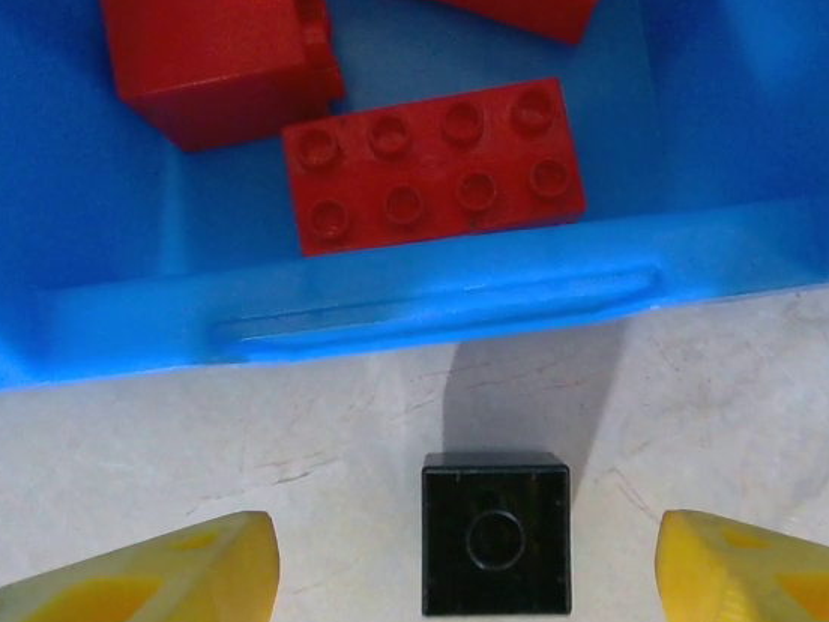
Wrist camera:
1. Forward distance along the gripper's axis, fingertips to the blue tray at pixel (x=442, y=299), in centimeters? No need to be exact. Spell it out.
two centimetres
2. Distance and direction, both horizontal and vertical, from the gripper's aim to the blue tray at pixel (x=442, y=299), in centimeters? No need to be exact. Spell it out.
zero centimetres left, then three centimetres up
